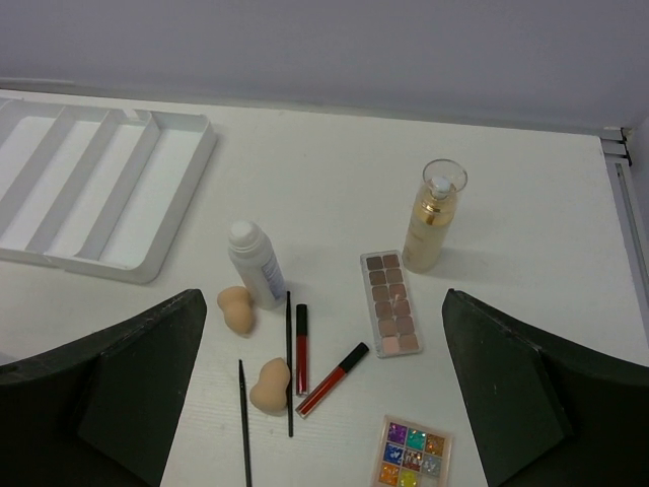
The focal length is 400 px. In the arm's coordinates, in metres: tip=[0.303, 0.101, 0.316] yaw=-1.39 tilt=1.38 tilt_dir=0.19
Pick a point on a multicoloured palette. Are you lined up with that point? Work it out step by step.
Multicoloured palette: at (411, 450)
Where the gripper would land, going straight down: (340, 412)
Error right in the picture: about 0.069 m
Error up in the picture: about -0.037 m
Picture right, in the arm's axes = (cos(yaw), sin(yaw)) = (cos(-1.39), sin(-1.39)) = (0.180, -0.984)
Picture up, in the arm's axes = (-sin(yaw), cos(yaw)) = (0.984, 0.180)
Move = error right * picture right + error up * picture up = 0.069 * (0.180, -0.984) + (-0.037) * (0.984, 0.180) = (-0.024, -0.075) m
Target = tip + move = (0.303, 0.101) + (-0.024, -0.075) = (0.279, 0.026) m
Length of the move = sqrt((-0.024)^2 + (-0.075)^2) = 0.079 m
Lined up (within 0.02 m)? 0.079 >= 0.02, so no
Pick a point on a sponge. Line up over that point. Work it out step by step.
Sponge: at (235, 309)
Where the gripper would land, going straight down: (340, 412)
Error right in the picture: about -0.116 m
Error up in the picture: about 0.105 m
Picture right, in the arm's axes = (cos(yaw), sin(yaw)) = (cos(-1.39), sin(-1.39)) = (0.180, -0.984)
Picture up, in the arm's axes = (-sin(yaw), cos(yaw)) = (0.984, 0.180)
Move = error right * picture right + error up * picture up = -0.116 * (0.180, -0.984) + 0.105 * (0.984, 0.180) = (0.082, 0.133) m
Target = tip + move = (0.303, 0.101) + (0.082, 0.133) = (0.385, 0.234) m
Length of the move = sqrt(0.082^2 + 0.133^2) = 0.156 m
Already lined up (within 0.02 m)? 0.156 >= 0.02, so no
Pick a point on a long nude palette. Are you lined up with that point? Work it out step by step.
Long nude palette: at (392, 302)
Where the gripper would land, going straight down: (340, 412)
Error right in the picture: about 0.065 m
Error up in the picture: about 0.120 m
Picture right, in the arm's axes = (cos(yaw), sin(yaw)) = (cos(-1.39), sin(-1.39)) = (0.180, -0.984)
Picture up, in the arm's axes = (-sin(yaw), cos(yaw)) = (0.984, 0.180)
Move = error right * picture right + error up * picture up = 0.065 * (0.180, -0.984) + 0.120 * (0.984, 0.180) = (0.130, -0.042) m
Target = tip + move = (0.303, 0.101) + (0.130, -0.042) = (0.433, 0.059) m
Length of the move = sqrt(0.130^2 + (-0.042)^2) = 0.137 m
Lined up (within 0.02 m)? 0.137 >= 0.02, so no
